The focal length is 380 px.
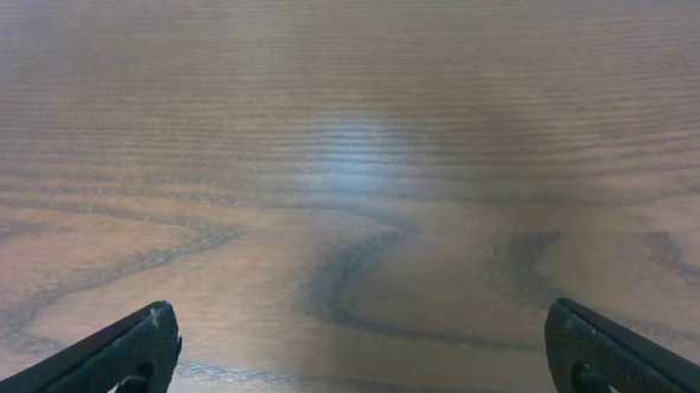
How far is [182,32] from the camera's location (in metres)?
0.247

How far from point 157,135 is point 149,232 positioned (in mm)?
58

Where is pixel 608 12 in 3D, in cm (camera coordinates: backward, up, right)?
(-25.6, 12.8, 17.9)

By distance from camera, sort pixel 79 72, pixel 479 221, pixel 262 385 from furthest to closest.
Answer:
pixel 79 72 → pixel 479 221 → pixel 262 385

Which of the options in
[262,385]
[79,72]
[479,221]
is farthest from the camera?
[79,72]

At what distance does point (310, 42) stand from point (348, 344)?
182mm

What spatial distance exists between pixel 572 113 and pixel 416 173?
0.340ft

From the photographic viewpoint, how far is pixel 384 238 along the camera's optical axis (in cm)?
18.8

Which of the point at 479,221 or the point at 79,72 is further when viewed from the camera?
the point at 79,72

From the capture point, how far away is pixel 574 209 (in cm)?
19.4

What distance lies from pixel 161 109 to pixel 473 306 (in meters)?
0.200

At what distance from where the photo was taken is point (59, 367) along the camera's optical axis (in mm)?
67

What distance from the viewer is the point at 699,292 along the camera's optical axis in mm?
176

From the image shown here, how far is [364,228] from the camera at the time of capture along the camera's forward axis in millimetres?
190

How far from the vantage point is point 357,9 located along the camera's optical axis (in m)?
0.257

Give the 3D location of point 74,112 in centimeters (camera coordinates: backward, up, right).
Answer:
(-22.1, 4.9, -16.0)

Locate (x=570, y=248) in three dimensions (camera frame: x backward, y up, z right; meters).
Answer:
(-0.185, -0.025, 0.108)

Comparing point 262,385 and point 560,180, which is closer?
point 262,385

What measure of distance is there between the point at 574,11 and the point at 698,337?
0.211 meters

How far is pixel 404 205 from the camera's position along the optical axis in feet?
0.640

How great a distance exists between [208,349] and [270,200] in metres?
0.074

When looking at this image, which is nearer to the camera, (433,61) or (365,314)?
(365,314)

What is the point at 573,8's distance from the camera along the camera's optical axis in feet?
0.845
